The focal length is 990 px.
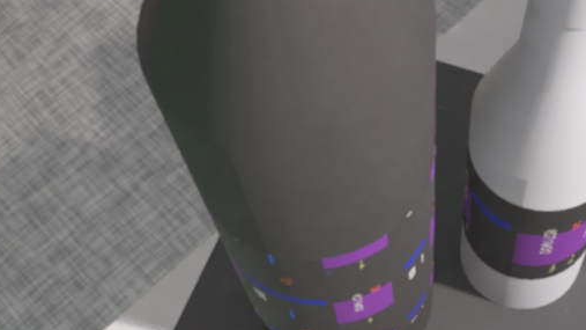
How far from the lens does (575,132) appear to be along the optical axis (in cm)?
34.2

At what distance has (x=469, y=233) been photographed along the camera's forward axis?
446 mm

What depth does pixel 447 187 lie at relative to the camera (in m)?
0.516

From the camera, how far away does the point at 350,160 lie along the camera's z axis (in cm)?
28.2

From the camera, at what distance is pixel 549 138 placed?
34.5cm

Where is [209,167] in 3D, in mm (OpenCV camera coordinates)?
(-25, 1, 295)

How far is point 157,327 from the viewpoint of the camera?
0.500 meters

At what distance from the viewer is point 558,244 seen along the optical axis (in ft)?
1.348

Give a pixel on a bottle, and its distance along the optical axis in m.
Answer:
[550,119], 0.339 m

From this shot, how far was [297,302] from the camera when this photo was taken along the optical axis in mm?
381

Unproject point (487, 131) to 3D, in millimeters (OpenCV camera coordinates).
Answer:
(72, -12, 364)
